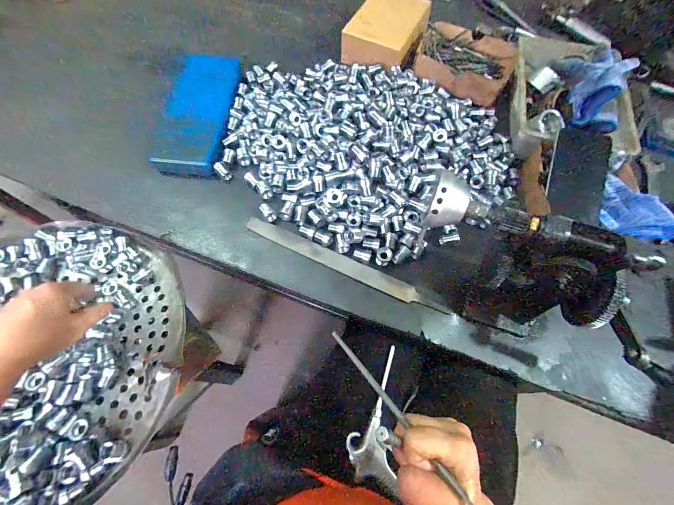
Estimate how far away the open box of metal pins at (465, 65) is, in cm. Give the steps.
Opposite edges: (418, 45), (510, 77)
Physical size ≈ 18.2 cm
Size in pixels = √((510 − 418)² + (77 − 45)²) = 97 px
Focal length ≈ 310 px
Depth = focal length × physical size / size in pixels = 310 × 18.2 / 97 = 58.2 cm
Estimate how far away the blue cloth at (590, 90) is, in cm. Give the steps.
Opposite edges: (550, 66), (639, 66)
Physical size ≈ 14.1 cm
Size in pixels = 639 − 550 = 89 px
Depth = focal length × physical size / size in pixels = 310 × 14.1 / 89 = 49.1 cm
